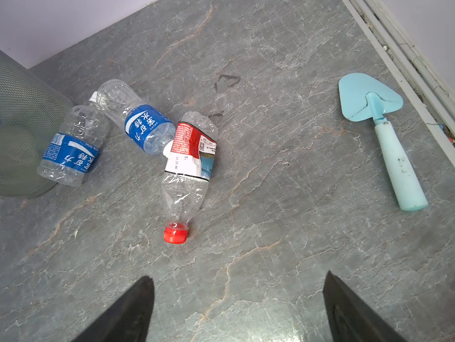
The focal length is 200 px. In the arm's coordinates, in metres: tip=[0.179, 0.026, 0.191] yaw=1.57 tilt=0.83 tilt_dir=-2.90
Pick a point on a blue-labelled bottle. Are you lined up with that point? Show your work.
Blue-labelled bottle: pixel (147, 126)
Spot straight below the gripper: (271, 260)
Offset right in the picture ≈ -0.170 m
Offset up in the picture ≈ 0.176 m
Picture right, in the arm's axes = (cos(yaw), sin(yaw)) = (cos(1.57), sin(1.57)) = (0.001, 1.000)
Picture up, in the arm's axes = (-sin(yaw), cos(yaw)) = (-1.000, 0.001)
Move = offset right × picture right + offset up × picture up = -0.170 × (0.001, 1.000) + 0.176 × (-1.000, 0.001) = (-0.176, -0.170) m
Goal = tip + move = (0.179, 0.026) + (-0.176, -0.170) = (0.003, -0.144) m
Length of the move = √((-0.176)² + (-0.170)²) = 0.245 m
Lined up (within 0.02 m)? 0.245 ≥ 0.02, so no
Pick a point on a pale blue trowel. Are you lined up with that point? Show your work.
Pale blue trowel: pixel (369, 100)
Spot straight below the gripper: (271, 260)
Offset right in the picture ≈ 0.138 m
Offset up in the picture ≈ 0.183 m
Picture right, in the arm's axes = (cos(yaw), sin(yaw)) = (cos(1.57), sin(1.57)) = (0.001, 1.000)
Picture up, in the arm's axes = (-sin(yaw), cos(yaw)) = (-1.000, 0.001)
Move = offset right × picture right + offset up × picture up = 0.138 × (0.001, 1.000) + 0.183 × (-1.000, 0.001) = (-0.183, 0.138) m
Goal = tip + move = (0.179, 0.026) + (-0.183, 0.138) = (-0.004, 0.164) m
Length of the move = √((-0.183)² + 0.138²) = 0.229 m
Lined up (within 0.02 m)? 0.229 ≥ 0.02, so no
